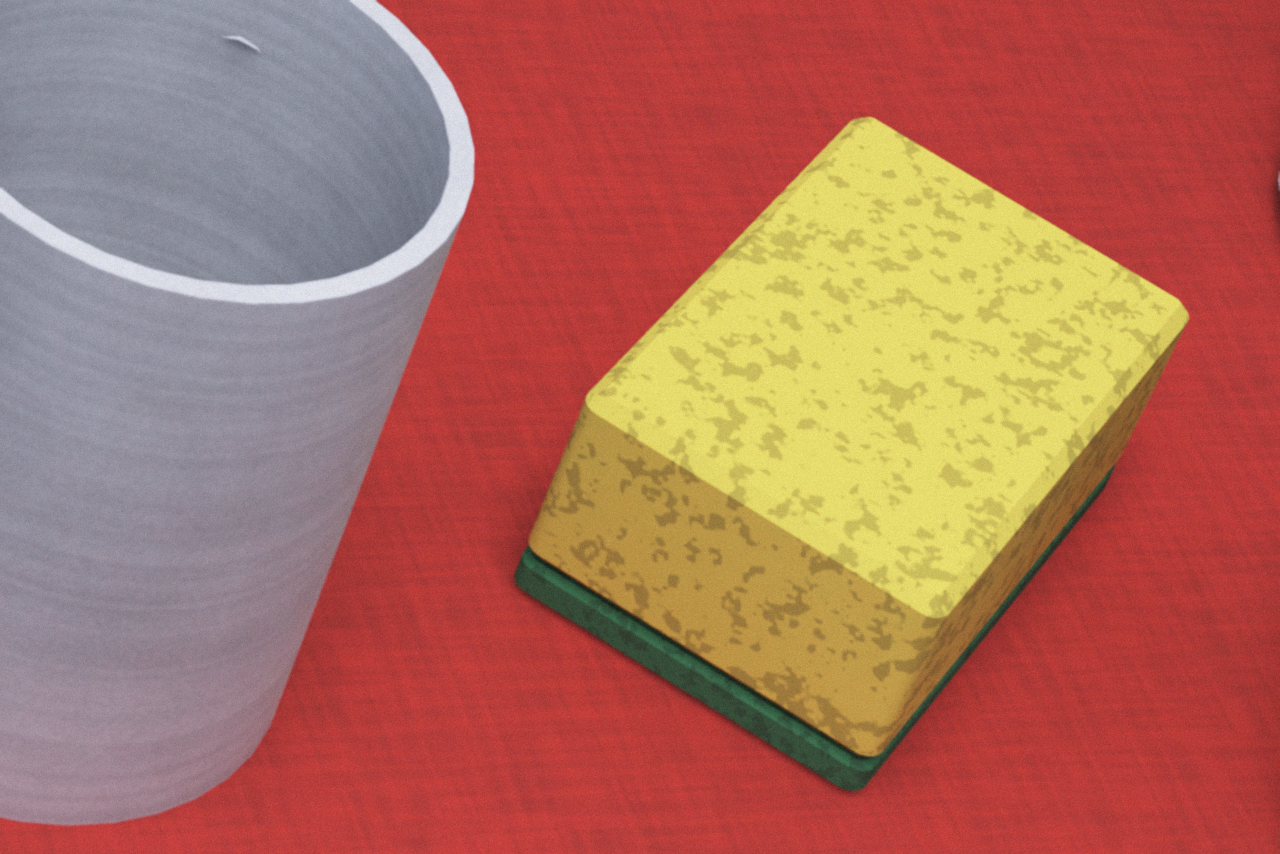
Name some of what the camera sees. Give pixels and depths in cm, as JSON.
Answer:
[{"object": "sponge", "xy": [849, 449], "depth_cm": 75.9}]

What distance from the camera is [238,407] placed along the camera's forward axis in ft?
2.206

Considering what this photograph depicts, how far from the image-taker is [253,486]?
684 mm

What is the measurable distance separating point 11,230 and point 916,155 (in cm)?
18.9

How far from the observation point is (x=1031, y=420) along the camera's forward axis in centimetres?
77.5

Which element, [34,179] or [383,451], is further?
[383,451]

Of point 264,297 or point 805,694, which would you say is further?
point 805,694

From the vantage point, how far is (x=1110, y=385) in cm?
78.6

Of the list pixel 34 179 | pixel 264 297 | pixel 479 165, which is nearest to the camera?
pixel 264 297

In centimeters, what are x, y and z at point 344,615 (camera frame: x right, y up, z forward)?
(-3.9, -2.5, 76.1)

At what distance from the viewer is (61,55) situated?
2.350ft

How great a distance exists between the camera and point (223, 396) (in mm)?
670

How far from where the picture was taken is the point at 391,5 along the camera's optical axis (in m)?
0.860

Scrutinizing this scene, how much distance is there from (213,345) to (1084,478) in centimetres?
17.5

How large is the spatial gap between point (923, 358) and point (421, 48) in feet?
0.346

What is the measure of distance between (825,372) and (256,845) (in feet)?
0.345

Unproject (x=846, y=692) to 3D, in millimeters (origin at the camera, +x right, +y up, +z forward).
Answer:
(27, -35, 756)

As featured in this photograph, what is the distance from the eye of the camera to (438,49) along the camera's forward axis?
856 millimetres
